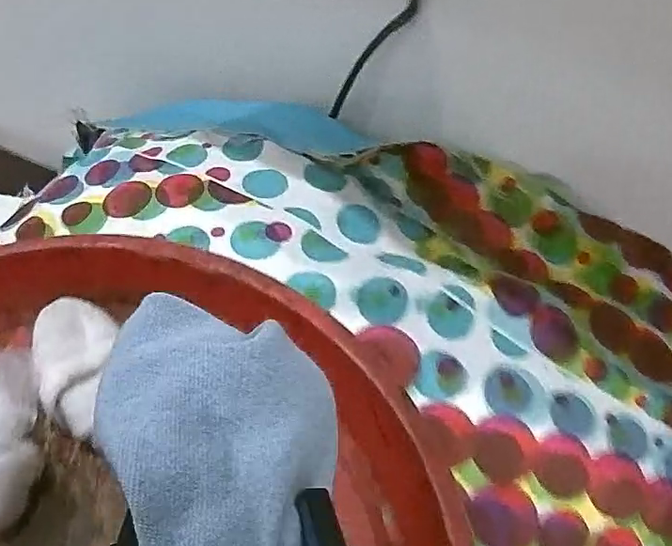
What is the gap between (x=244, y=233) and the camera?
28.2cm

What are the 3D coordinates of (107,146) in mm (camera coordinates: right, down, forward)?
(-144, -86, 349)

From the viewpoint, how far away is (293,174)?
31.5 centimetres

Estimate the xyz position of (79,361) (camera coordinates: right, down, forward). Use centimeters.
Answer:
(-10.1, 3.4, 21.1)

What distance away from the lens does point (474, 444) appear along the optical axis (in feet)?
0.796

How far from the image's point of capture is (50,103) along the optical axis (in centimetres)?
51.3

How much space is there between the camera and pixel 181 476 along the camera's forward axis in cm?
9.2

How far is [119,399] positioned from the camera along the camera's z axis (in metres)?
0.104

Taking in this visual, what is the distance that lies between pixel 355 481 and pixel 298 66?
0.252 metres

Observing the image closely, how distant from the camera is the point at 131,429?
0.320 feet

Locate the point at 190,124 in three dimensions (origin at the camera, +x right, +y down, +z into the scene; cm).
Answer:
(-9.0, -9.7, 35.5)

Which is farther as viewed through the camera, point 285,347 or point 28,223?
point 28,223

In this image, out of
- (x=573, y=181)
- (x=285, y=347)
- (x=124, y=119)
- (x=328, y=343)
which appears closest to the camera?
(x=285, y=347)

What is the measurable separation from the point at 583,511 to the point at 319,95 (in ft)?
0.915

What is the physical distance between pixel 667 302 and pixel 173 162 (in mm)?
296

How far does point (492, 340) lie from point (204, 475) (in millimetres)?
208

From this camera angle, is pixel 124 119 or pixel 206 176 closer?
pixel 206 176

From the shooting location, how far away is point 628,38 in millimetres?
240

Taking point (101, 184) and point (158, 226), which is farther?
point (101, 184)

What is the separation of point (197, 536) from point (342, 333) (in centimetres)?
14.6

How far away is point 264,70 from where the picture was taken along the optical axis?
0.367 m

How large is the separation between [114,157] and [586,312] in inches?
11.28

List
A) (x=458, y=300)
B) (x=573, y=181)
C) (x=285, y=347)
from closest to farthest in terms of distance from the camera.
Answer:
(x=285, y=347)
(x=458, y=300)
(x=573, y=181)
